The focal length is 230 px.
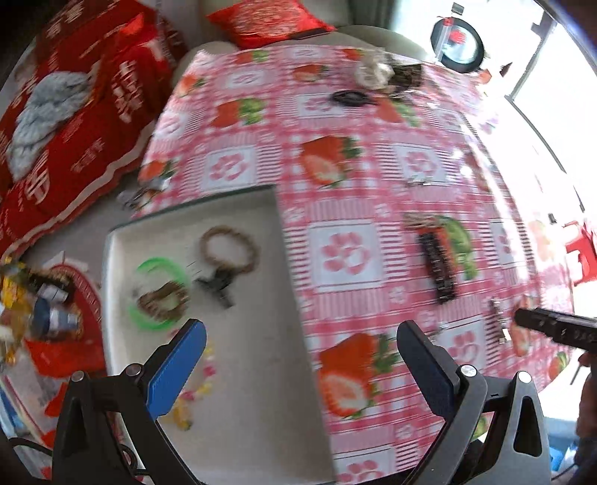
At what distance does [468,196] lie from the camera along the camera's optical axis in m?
0.25

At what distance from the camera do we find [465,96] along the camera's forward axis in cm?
35.0

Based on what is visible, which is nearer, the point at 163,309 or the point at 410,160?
the point at 163,309

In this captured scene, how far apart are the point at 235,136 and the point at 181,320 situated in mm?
245

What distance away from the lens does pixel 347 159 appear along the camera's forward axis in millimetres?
265

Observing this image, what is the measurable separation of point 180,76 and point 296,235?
0.70 metres

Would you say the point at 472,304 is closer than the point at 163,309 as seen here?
No

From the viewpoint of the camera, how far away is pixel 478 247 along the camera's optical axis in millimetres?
229

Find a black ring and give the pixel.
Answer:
(350, 99)

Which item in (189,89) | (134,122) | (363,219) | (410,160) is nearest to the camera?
(363,219)

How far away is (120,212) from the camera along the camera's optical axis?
0.84 meters

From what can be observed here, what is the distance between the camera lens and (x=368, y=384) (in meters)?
0.19

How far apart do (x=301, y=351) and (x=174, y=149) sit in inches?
12.77

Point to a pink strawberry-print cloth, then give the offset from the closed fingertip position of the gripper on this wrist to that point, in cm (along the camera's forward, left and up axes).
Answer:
[373,179], offset (12.6, -8.6, 12.6)

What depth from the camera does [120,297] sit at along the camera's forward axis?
0.20 m

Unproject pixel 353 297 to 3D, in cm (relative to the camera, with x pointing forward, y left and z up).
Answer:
(21.4, -5.0, -4.0)

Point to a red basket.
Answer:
(56, 320)

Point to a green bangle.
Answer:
[147, 322]

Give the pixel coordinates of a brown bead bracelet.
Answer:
(228,247)

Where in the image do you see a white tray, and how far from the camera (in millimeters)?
(261, 391), 181 millimeters

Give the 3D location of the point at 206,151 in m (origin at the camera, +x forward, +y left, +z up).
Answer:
(0.275, 0.131, 0.143)

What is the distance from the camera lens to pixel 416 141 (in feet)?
0.92

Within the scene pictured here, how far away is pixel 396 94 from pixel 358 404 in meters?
0.47
